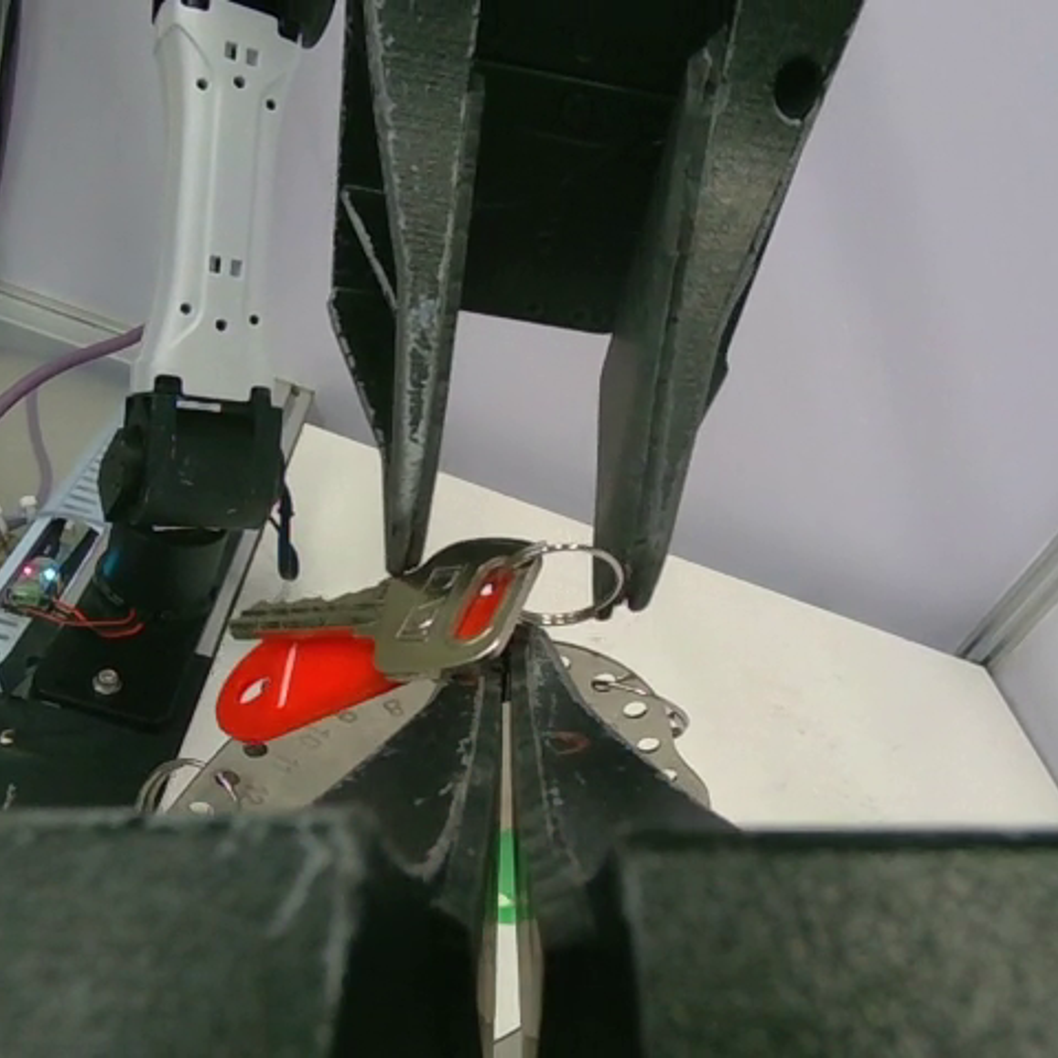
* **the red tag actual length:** 25 mm
